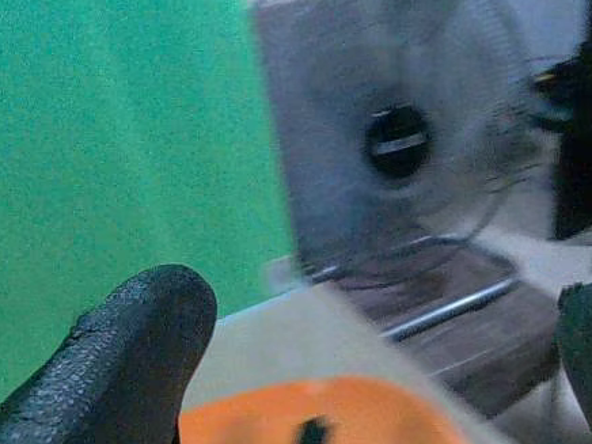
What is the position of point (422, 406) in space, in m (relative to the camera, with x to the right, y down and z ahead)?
(0.063, 0.092, 0.265)

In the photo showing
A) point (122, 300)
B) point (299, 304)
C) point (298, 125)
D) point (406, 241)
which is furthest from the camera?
point (406, 241)

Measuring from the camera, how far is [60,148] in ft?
1.092

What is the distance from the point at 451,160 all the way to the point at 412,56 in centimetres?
15.6

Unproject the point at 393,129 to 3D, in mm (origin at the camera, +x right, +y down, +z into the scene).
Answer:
(124, -116, 704)

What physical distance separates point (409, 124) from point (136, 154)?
444mm

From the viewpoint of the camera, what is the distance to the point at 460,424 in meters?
0.274

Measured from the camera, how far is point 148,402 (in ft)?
0.245

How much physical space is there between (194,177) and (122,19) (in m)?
0.101

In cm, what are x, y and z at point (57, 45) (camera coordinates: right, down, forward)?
(-13.0, -9.7, 31.9)

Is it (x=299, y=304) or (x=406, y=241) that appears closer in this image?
(x=299, y=304)

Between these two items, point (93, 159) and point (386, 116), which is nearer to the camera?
point (93, 159)

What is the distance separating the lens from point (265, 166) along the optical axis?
0.387m

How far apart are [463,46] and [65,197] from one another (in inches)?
22.29

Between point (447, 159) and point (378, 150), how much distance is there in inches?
4.82

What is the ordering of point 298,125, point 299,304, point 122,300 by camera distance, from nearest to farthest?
point 122,300 < point 299,304 < point 298,125

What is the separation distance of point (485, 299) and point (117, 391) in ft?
2.660

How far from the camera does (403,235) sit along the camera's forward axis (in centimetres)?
82.8

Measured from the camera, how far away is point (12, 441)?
0.058 metres

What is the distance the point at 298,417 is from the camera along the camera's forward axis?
0.282 metres

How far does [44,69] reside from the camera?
319 millimetres

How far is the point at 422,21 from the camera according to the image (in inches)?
27.63

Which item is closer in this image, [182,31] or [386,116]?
[182,31]
